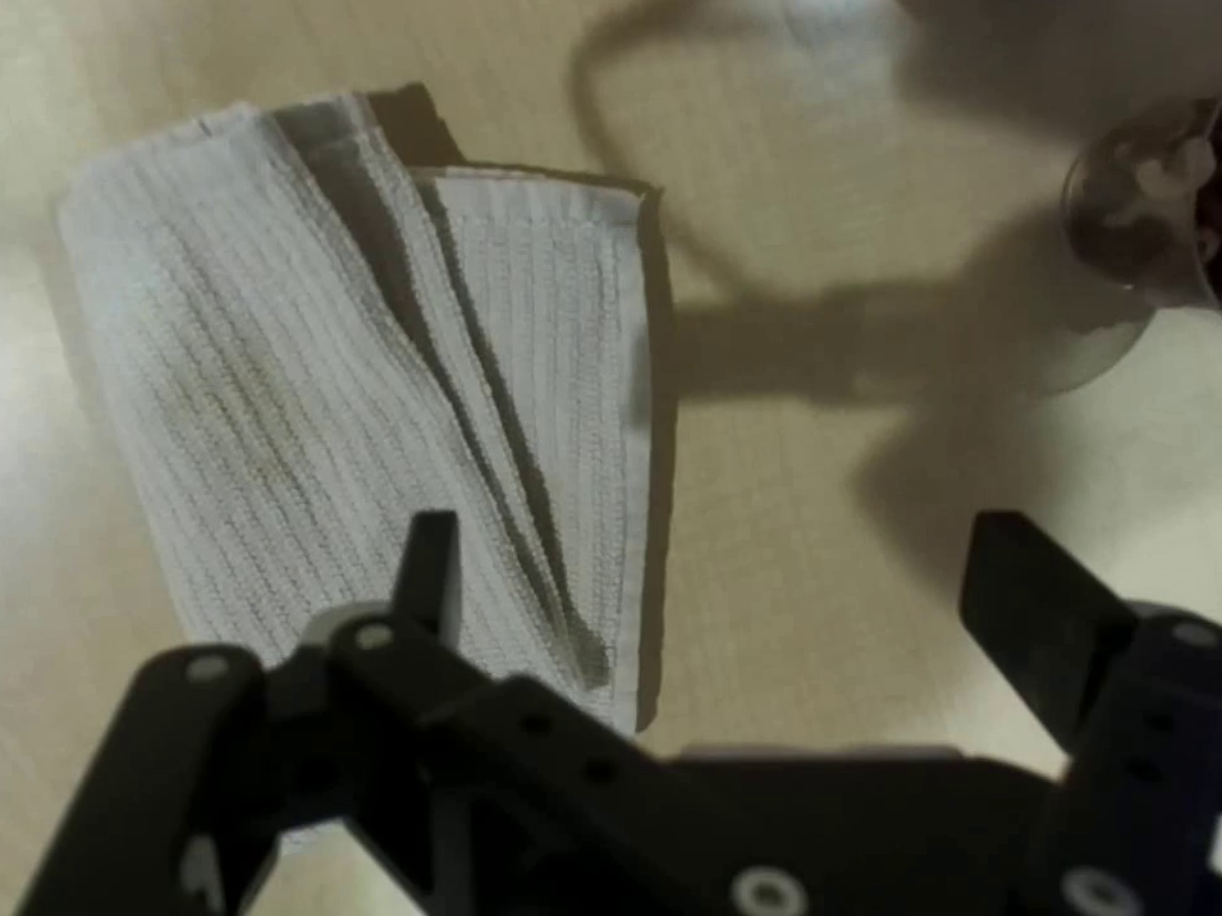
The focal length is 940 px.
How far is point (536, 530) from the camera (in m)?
0.26
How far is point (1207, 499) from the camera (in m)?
0.33
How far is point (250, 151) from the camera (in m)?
0.21
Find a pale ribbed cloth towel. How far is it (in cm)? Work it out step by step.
Position in the image: (364, 319)
Endpoints: (110, 413), (634, 413)
Size in pixels = 634 − 110 = 524 px
Physical size ≈ 13.9 cm
Distance = focal length × physical size ÷ size in pixels = 940 × 13.9 ÷ 524 = 24.9 cm
